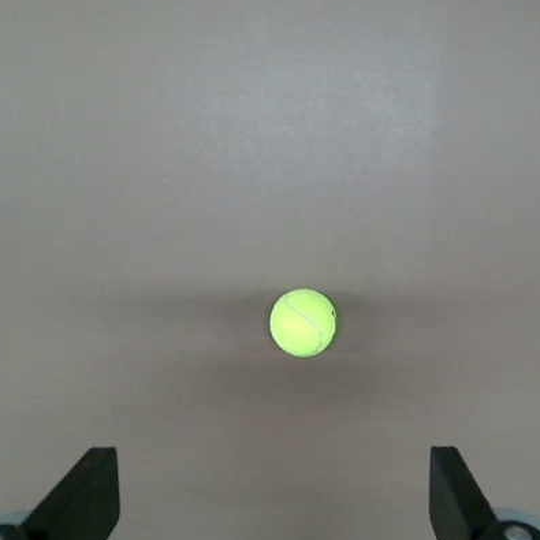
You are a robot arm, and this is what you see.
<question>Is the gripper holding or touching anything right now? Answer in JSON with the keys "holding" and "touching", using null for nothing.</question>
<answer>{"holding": null, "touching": null}</answer>
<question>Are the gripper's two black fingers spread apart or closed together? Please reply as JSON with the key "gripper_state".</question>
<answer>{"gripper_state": "spread apart"}</answer>
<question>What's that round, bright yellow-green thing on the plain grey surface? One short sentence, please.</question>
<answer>It is a tennis ball.</answer>
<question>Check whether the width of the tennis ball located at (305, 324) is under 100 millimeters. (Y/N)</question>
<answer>Y</answer>
